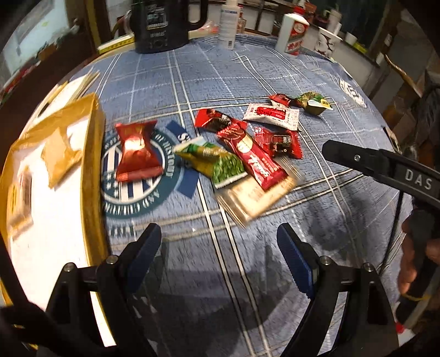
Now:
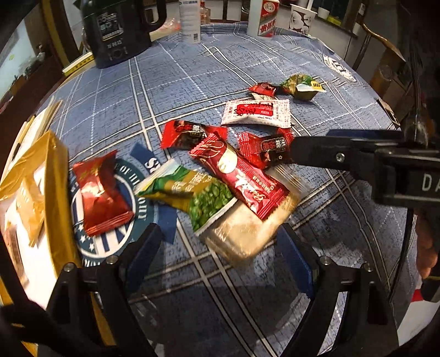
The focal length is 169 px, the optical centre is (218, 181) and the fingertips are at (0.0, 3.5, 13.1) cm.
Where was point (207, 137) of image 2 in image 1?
[231, 125]
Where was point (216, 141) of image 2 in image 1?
[238, 129]
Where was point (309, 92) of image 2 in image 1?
[317, 108]
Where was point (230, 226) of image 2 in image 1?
[239, 191]
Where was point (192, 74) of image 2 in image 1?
[224, 76]
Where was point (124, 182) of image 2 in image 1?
[158, 147]
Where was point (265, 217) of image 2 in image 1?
[267, 189]
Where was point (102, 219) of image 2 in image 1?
[136, 168]
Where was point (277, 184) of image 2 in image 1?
[280, 167]
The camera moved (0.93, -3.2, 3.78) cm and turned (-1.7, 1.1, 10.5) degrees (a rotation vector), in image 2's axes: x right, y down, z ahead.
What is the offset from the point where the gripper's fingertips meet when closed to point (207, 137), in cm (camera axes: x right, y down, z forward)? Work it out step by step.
Same point in image 1: (231, 125)
Lens distortion: small
Without the rotation = (231, 125) rotated by (1.7, -1.1, -10.5) degrees = (217, 118)
Shift in y = 118 − 137 = -19 px
Pixels from centre = 118 − 181 = -63 px
Depth = (focal length × move down − pixels from centre × move ahead) ÷ shift = (169 × (-3.2) − (-63) × 3.78) ÷ (-19) = (-540.8 − (-238.14)) ÷ (-19) = -302.66 ÷ (-19) = 15.9 cm
Right of the camera = (x − centre x) × depth ÷ focal length = (207 − 218) × 15.9 ÷ 169 = -1.0 cm
Down from the camera = (y − centre y) × depth ÷ focal length = (137 − 181) × 15.9 ÷ 169 = -4.1 cm
From the fingertips = (right, down, depth) − fingertips = (-1.0, -4.1, 15.9) − (0.0, 3.5, 13.1) = (-1.0, -7.6, 2.8) cm
Between the fingers? no
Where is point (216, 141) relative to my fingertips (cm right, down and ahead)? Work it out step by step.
Same point in image 1: (238, 129)
Lens distortion: too large to triangulate
Depth by eye ≈ 14.5 cm
Right of the camera = (x − centre x) × depth ÷ focal length = (216 − 218) × 14.5 ÷ 169 = -0.2 cm
Down from the camera = (y − centre y) × depth ÷ focal length = (141 − 181) × 14.5 ÷ 169 = -3.4 cm
From the fingertips = (right, down, depth) − fingertips = (-0.2, -3.4, 14.5) − (0.0, 3.5, 13.1) = (-0.2, -6.9, 1.4) cm
Between the fingers? no
